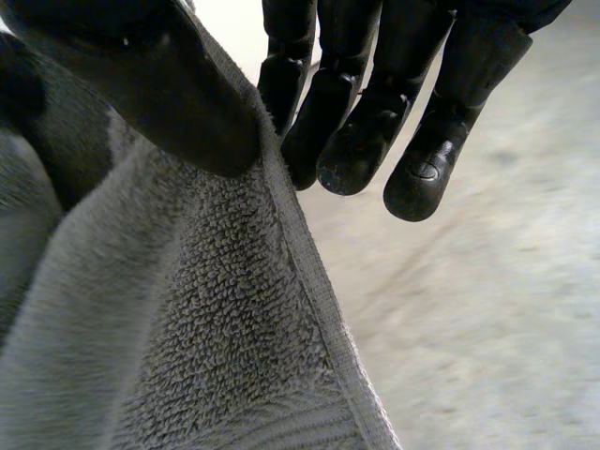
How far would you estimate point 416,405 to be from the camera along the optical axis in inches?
20.72

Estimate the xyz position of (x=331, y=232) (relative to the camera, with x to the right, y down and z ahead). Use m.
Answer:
(0.066, 0.019, 0.703)

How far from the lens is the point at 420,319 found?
0.592 m

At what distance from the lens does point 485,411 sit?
512 mm

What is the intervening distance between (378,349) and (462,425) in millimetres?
149

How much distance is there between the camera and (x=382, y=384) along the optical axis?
1.797 ft

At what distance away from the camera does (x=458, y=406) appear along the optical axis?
0.520 meters

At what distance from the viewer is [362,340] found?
1.928 feet

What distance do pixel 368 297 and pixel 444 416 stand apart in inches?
7.95

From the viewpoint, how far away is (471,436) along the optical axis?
49.8cm

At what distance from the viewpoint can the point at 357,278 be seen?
645mm

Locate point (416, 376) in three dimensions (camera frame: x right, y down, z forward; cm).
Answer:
(17.9, 23.0, 54.8)

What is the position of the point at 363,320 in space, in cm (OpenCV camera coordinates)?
(10.9, 16.1, 60.6)

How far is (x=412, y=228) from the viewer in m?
0.676
